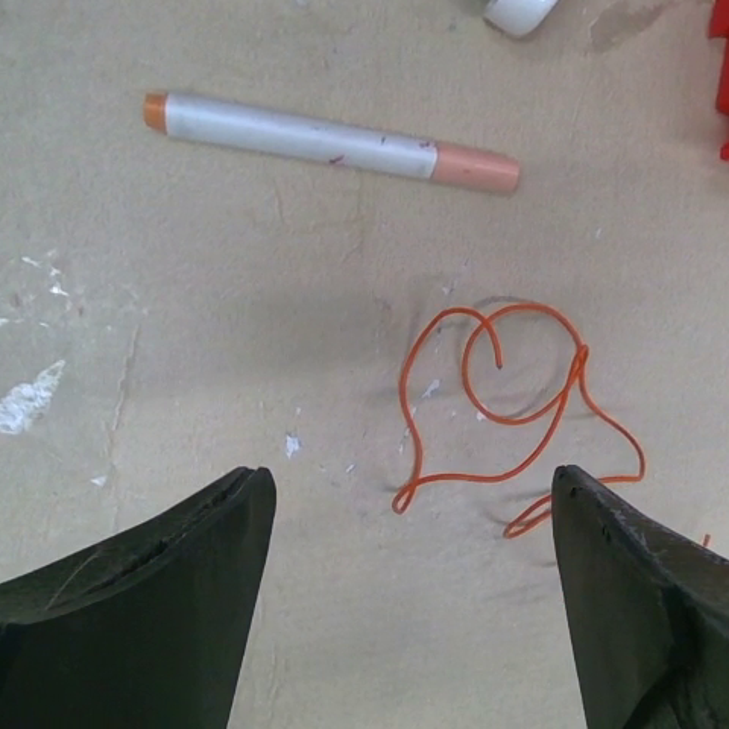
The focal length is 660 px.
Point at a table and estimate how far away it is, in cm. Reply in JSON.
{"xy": [18, 274], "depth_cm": 20.4}
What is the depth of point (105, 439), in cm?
21.8
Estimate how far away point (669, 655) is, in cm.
7.5
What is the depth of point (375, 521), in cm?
24.6
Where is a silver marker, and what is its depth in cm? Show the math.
Location: (328, 142)
Opposite edges: (144, 109), (520, 176)
Apparent size = sqrt((520 - 144)^2 + (176 - 109)^2) = 382 px
True size: about 12.3 cm
Distance from the camera = focal length * true size / apparent size = 660 * 12.3 / 382 = 21.3 cm
